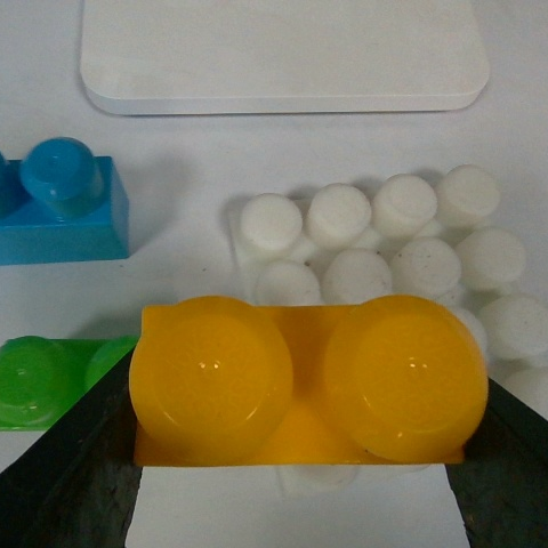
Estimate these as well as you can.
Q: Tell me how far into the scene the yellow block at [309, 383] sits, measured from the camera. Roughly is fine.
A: 8 cm
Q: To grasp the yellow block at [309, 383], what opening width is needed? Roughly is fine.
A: 3 cm
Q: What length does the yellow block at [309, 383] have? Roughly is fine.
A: 6 cm
